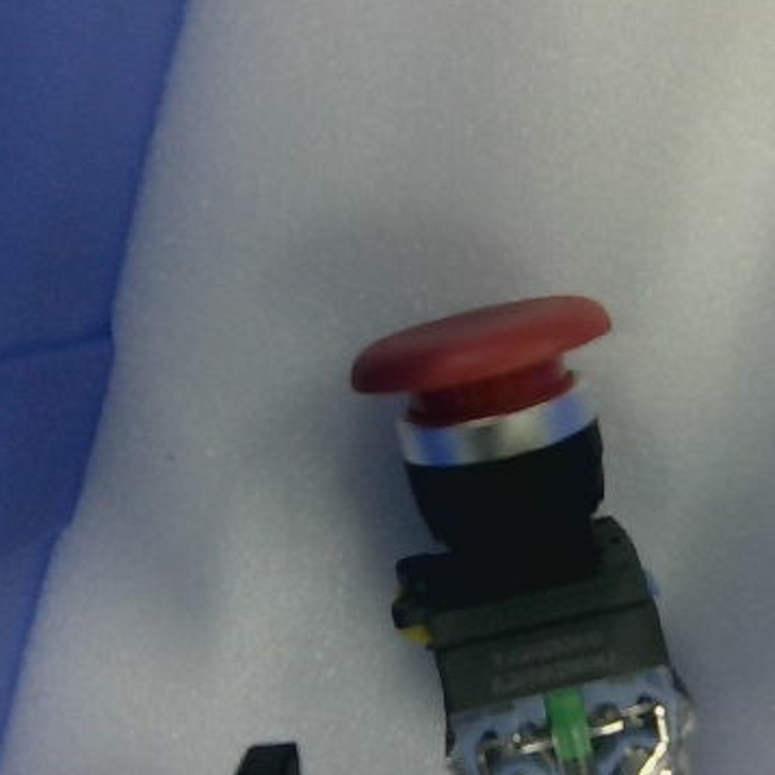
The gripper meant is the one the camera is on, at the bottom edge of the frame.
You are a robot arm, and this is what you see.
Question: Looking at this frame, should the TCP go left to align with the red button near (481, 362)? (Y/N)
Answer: Y.

